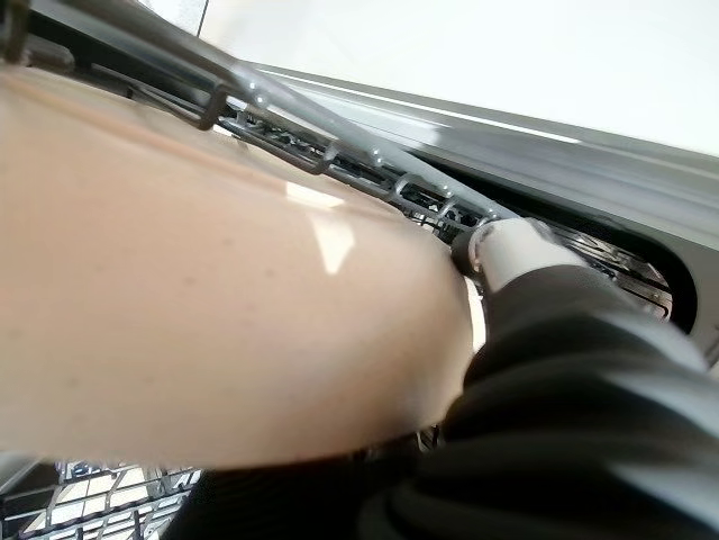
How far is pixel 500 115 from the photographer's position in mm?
202

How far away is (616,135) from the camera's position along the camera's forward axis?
0.163 metres

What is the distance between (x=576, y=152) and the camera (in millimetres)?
179

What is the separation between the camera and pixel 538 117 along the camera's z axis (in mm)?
188

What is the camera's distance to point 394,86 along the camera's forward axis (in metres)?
0.259

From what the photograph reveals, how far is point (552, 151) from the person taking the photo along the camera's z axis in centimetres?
18.8

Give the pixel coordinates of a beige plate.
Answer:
(201, 293)

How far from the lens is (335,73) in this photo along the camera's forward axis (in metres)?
0.307
